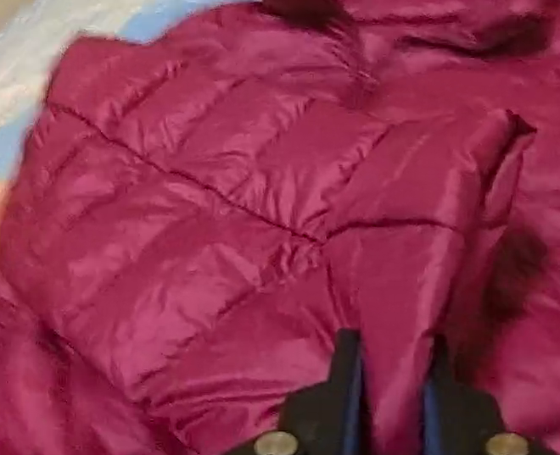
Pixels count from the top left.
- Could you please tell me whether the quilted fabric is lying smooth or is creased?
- The quilted fabric is creased and rumpled.
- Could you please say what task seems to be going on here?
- Gripping or handling a puffy quilted garment
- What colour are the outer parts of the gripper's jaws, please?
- The outer parts of the gripper's jaws are black.
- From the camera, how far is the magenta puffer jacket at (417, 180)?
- about 12.2 cm
